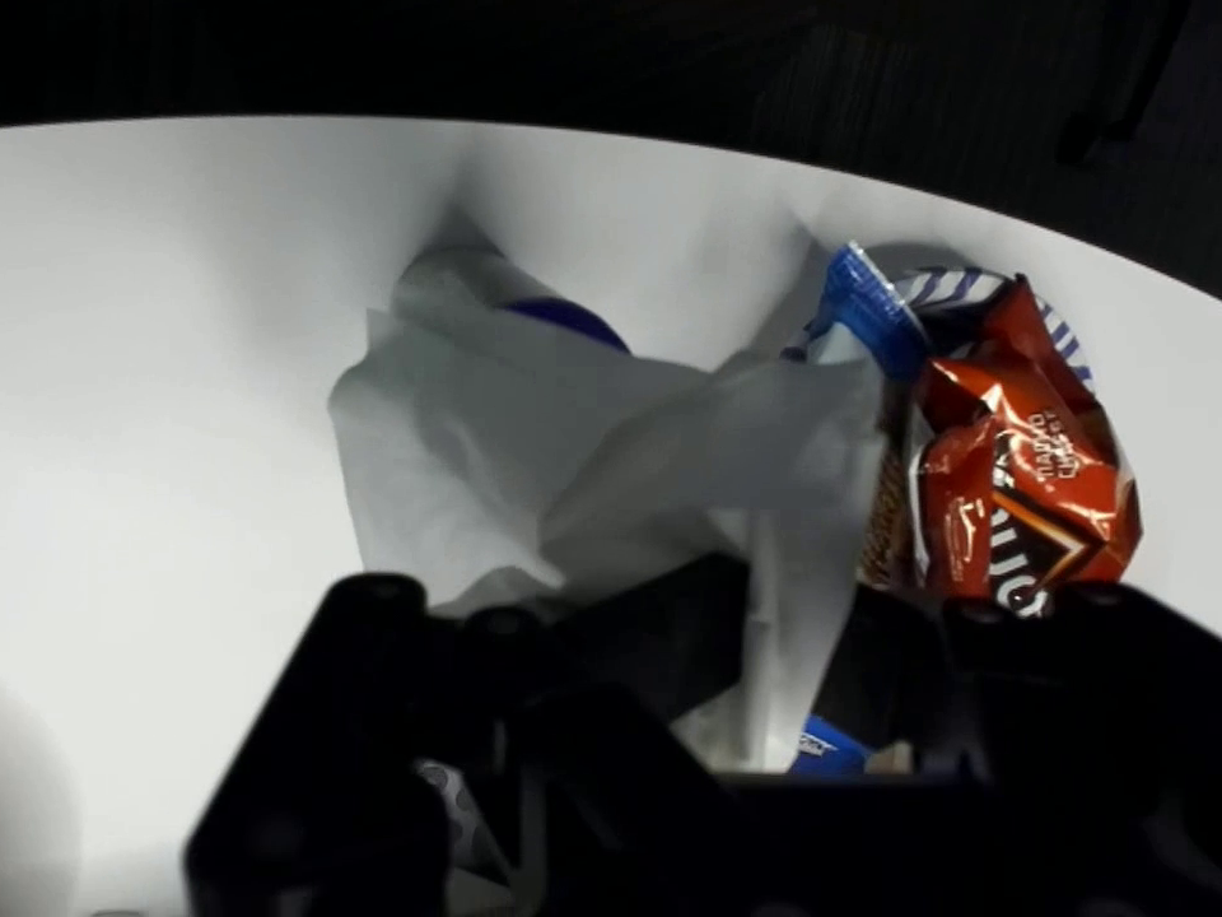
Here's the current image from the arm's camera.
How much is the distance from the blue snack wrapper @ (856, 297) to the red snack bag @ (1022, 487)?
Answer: 8.2 centimetres.
